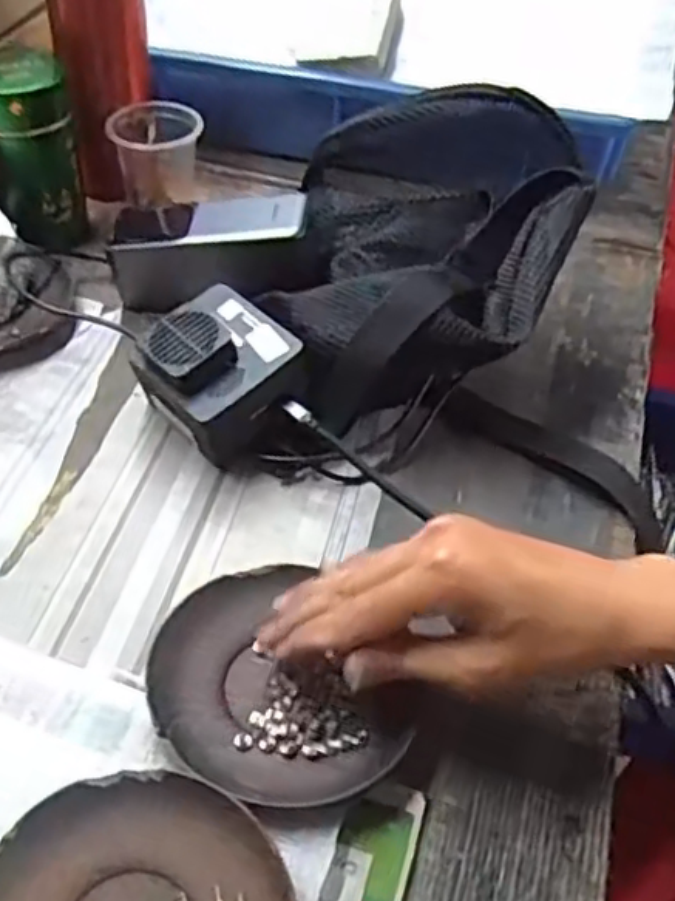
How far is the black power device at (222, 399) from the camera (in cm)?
48.3
